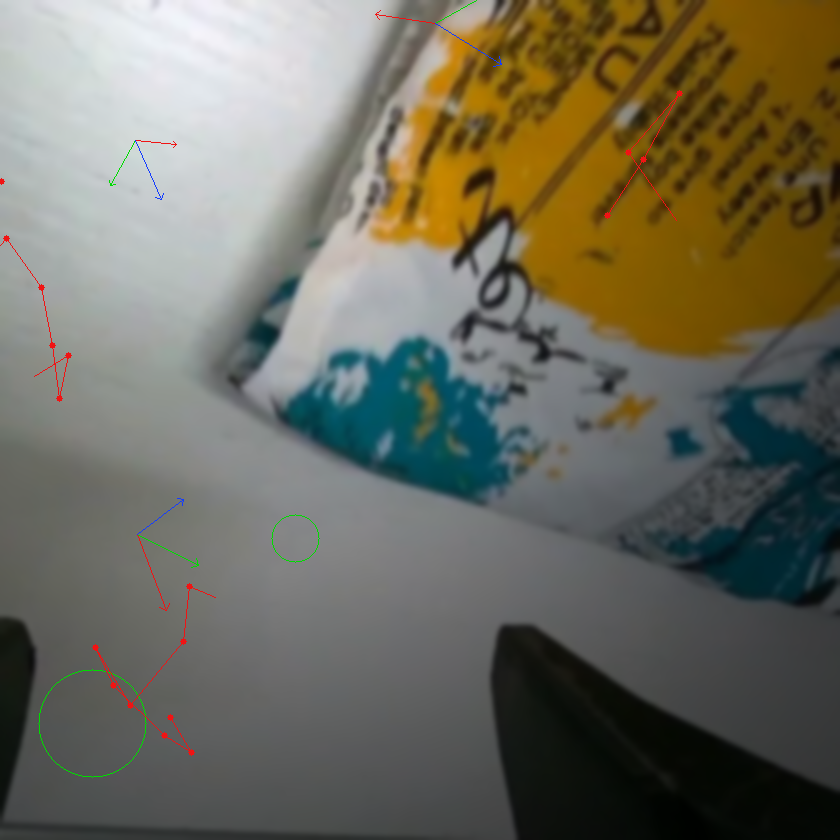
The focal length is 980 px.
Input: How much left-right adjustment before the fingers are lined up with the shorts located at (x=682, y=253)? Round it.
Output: 0.09 m to the right
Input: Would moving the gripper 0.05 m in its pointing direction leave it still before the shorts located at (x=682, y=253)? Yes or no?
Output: Yes
